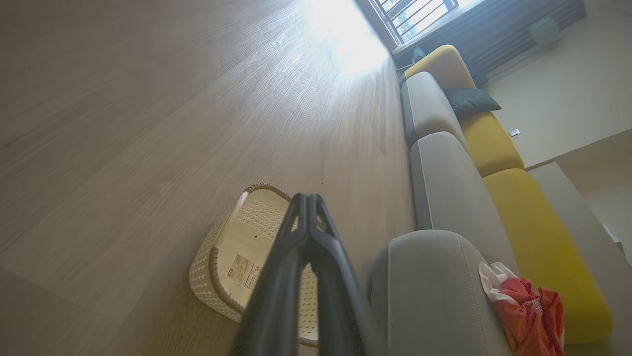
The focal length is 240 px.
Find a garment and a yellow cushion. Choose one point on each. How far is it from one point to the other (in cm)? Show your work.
Garment: pixel (530, 312), depth ≈ 51.9 cm
Yellow cushion: pixel (549, 260), depth ≈ 126.6 cm
Offset across the image ≈ 83.3 cm
Depth offset = 126.6 - 51.9 = 74.7 cm
Distance = sqrt(offset across the image^2 + depth offset^2) = sqrt(83.3^2 + 74.7^2) = 111.9 cm
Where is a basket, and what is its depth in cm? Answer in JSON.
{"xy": [233, 251], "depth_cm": 52.8}
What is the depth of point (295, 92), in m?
1.027
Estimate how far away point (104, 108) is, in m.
0.466
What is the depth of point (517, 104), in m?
2.586
